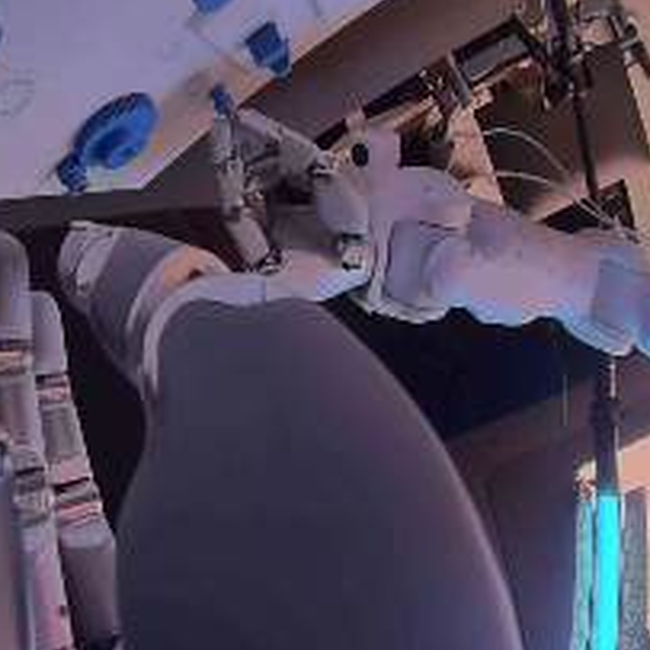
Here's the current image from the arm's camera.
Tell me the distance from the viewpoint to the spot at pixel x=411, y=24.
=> 46 cm
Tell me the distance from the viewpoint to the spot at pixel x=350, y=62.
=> 48 cm
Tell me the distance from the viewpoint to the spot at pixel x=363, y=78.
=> 57 cm
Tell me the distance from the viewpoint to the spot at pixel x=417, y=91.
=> 158 cm
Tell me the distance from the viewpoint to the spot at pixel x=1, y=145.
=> 19 cm
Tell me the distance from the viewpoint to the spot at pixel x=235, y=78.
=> 33 cm
